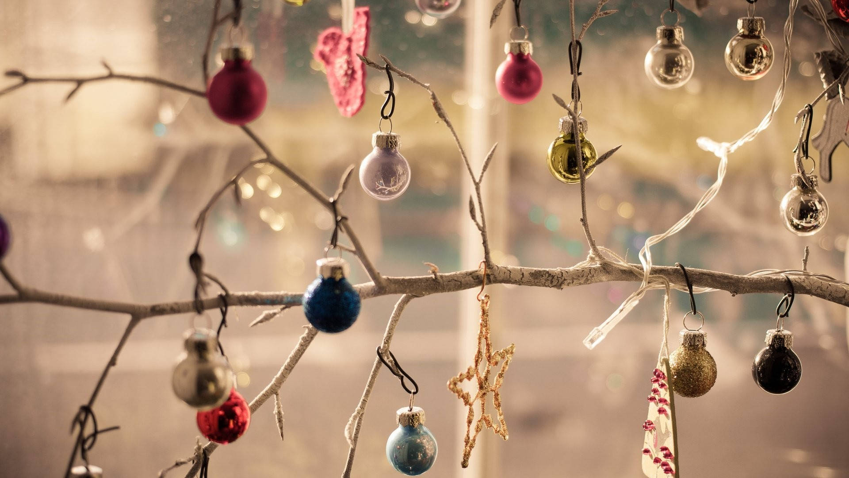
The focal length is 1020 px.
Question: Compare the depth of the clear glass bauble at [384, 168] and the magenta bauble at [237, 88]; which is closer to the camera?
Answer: the magenta bauble

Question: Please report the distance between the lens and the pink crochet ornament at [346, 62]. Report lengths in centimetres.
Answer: ~48.5 centimetres

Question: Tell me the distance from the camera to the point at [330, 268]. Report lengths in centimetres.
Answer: ~42.9 centimetres

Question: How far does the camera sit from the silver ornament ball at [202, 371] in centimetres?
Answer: ~40.6 centimetres

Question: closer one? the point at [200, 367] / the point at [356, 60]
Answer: the point at [200, 367]

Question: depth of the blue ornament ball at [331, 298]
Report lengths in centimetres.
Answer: ~42.5 centimetres

